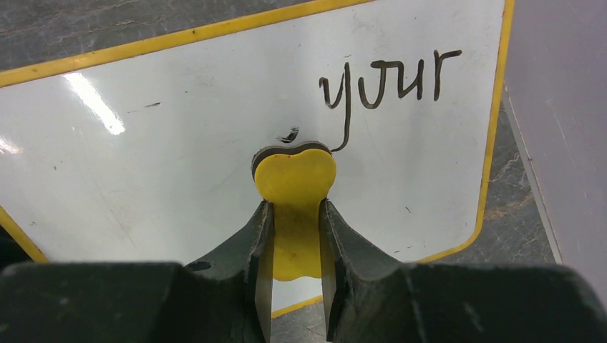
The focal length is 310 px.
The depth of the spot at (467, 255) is 0.287 metres.
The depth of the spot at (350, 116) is 0.187 metres.
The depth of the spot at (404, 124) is 0.197 metres.
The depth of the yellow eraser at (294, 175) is 0.136 metres.
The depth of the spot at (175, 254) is 0.193 metres.
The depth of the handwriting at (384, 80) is 0.180 metres.
